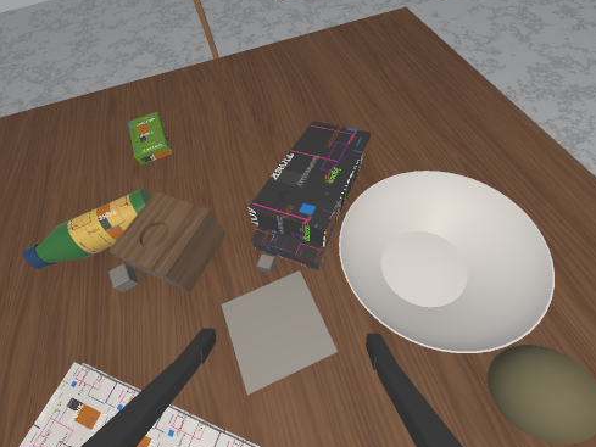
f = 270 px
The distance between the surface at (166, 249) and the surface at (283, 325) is 6.1 inches.
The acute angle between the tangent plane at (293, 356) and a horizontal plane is 0 degrees.
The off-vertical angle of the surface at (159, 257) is 90 degrees.
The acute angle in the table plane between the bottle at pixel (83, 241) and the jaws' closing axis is 30 degrees.
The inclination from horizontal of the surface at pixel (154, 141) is 1 degree.
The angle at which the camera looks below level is 58 degrees.
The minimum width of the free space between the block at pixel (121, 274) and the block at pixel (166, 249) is 0.3 inches.
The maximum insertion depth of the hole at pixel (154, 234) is 0.2 inches.
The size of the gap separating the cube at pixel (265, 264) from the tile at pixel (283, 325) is 0.5 inches.
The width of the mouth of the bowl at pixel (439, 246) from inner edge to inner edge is 7.7 inches.
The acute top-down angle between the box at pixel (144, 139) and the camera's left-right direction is 67 degrees.
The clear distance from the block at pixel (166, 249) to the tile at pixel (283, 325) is 1.8 inches.
